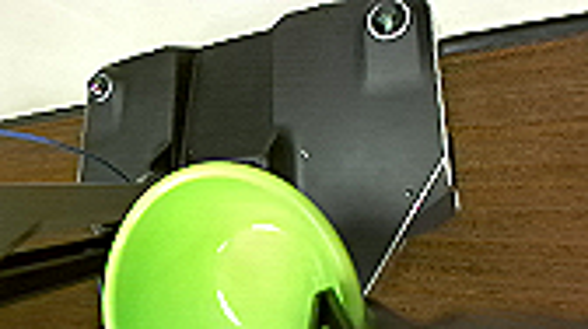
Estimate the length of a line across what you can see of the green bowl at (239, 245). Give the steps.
Actual size ≈ 10.8 cm
Edge pixels: (113, 245), (344, 245)
Size in the image = 344 − 113 = 231 px
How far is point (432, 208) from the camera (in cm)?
39.8
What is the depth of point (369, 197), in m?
0.400
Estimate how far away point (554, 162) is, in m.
0.572
